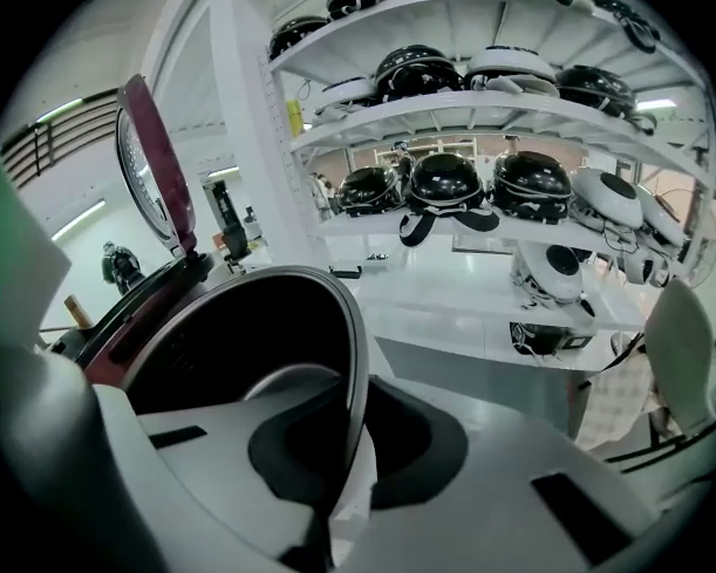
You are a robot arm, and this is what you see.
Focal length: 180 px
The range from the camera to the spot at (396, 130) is 828 millimetres.
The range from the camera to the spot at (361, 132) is 701 millimetres.
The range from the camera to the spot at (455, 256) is 1156 millimetres.
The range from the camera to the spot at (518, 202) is 488 millimetres.
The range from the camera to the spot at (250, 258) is 1769 millimetres.
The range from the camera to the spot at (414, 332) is 1278 millimetres.
